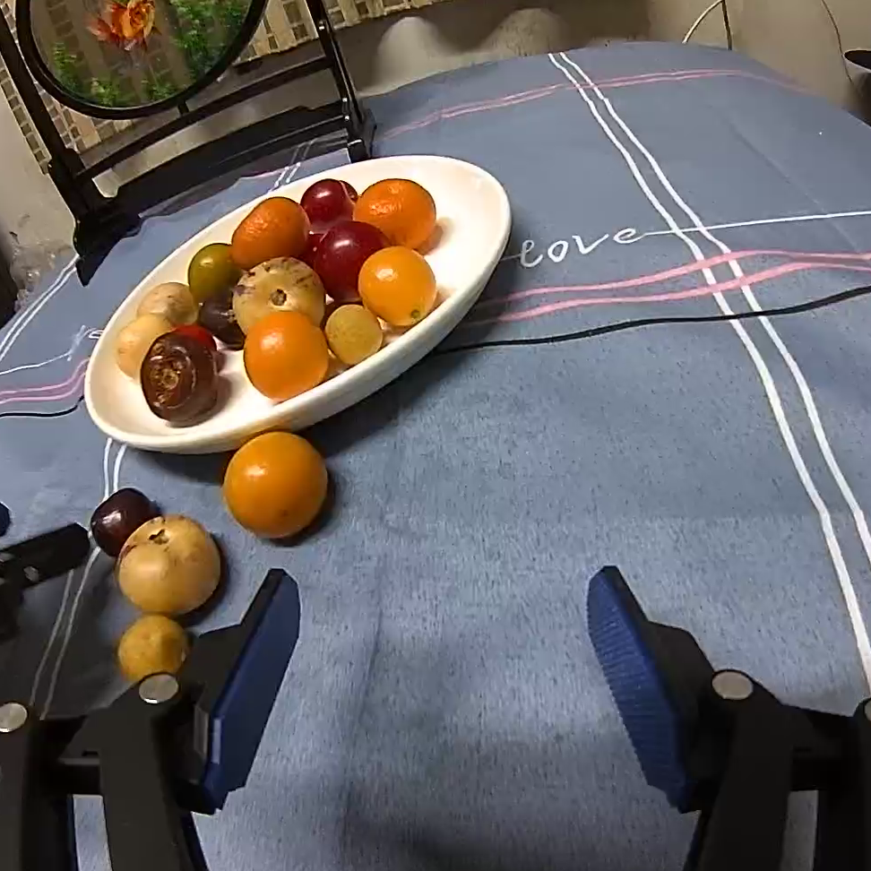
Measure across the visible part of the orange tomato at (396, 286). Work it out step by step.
Real span ≈ 3.3 cm
Endpoints: (372, 311), (424, 259)
Span in the image = √((424 − 372)² + (311 − 259)²) = 74 px
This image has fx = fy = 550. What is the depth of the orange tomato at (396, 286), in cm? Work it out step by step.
Depth = focal length × real span / span in the image = 550 × 3.3 / 74 = 24.5 cm
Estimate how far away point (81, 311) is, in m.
0.44
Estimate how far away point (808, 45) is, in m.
0.78
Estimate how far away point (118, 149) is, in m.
0.47
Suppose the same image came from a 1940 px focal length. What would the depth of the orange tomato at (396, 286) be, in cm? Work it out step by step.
Depth = focal length × real span / span in the image = 1940 × 3.3 / 74 = 86.5 cm
